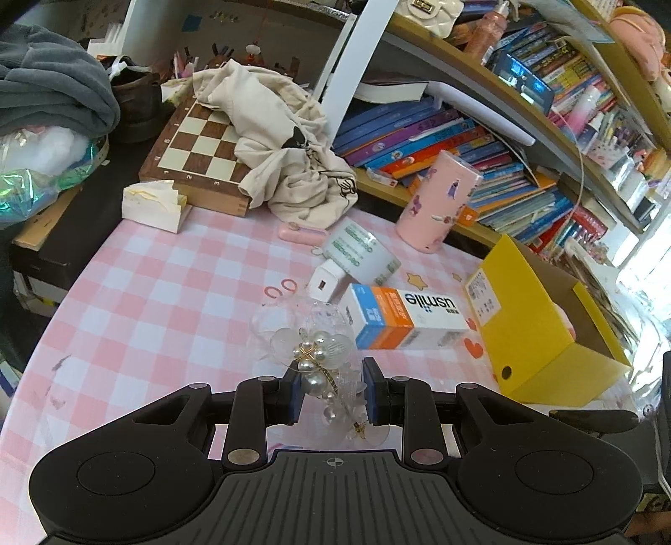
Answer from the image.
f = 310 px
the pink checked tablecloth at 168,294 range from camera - 10.4 in
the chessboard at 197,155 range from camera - 13.4 in
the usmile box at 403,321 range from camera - 12.0 in
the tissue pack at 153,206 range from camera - 11.7 in
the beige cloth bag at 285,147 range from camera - 14.8 in
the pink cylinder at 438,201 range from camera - 18.4 in
